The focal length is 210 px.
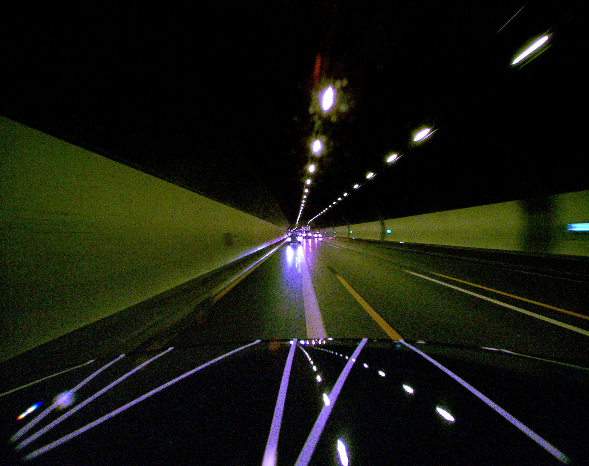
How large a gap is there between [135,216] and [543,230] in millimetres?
17916

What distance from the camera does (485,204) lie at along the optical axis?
14173 millimetres

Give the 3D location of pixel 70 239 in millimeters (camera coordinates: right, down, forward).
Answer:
(-3790, 61, 3474)

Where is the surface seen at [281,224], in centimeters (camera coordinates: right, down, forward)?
(-314, -230, 4519)

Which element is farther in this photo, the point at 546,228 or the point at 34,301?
the point at 546,228

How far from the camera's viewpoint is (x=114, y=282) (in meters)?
4.18

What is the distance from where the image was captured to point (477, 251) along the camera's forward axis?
28.7 feet

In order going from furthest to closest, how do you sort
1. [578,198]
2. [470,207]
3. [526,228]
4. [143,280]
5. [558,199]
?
1. [470,207]
2. [526,228]
3. [558,199]
4. [578,198]
5. [143,280]

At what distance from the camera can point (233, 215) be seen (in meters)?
12.1

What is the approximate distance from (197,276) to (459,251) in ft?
37.7

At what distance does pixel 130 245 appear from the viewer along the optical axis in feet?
15.5

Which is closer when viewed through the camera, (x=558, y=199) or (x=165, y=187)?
(x=165, y=187)

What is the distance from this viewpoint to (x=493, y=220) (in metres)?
13.8

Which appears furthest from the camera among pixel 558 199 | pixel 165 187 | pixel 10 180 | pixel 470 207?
pixel 470 207

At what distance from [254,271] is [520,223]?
15.4 m

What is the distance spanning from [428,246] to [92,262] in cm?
1419

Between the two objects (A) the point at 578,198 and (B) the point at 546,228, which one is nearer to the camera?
(A) the point at 578,198

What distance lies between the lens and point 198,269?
749 cm

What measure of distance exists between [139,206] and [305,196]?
34919 mm

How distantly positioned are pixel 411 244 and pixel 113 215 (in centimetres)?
1505

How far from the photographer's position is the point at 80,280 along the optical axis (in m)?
3.55

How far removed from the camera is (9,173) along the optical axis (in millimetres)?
2730

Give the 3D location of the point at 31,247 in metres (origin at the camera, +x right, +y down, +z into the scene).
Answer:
(-3.81, 0.17, 2.98)
